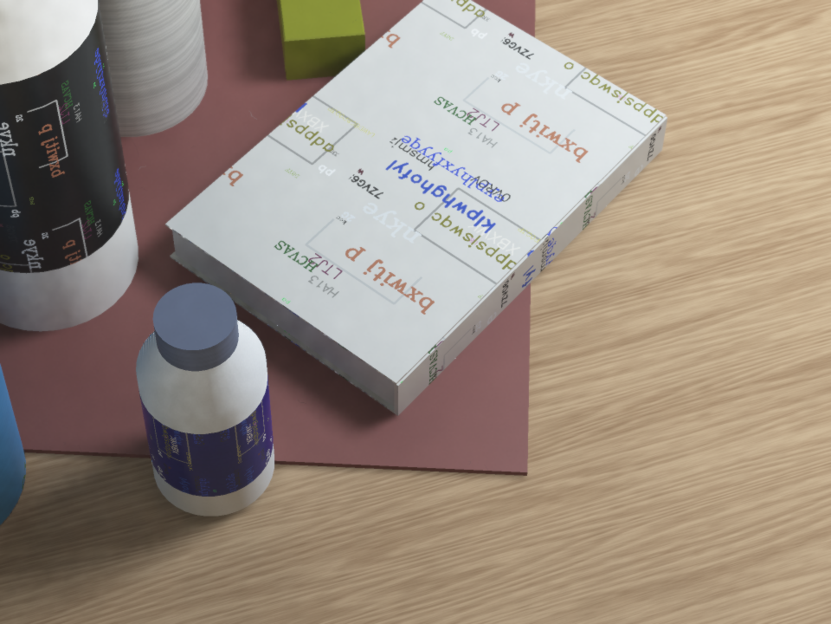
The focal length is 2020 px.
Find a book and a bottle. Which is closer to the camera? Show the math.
Book: pixel (416, 195), depth ≈ 85.7 cm
Bottle: pixel (205, 403), depth ≈ 73.1 cm
Compare the depths: 73.1 < 85.7
Answer: bottle
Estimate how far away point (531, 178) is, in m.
0.864
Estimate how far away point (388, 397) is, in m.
0.818
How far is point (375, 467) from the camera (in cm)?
80.5
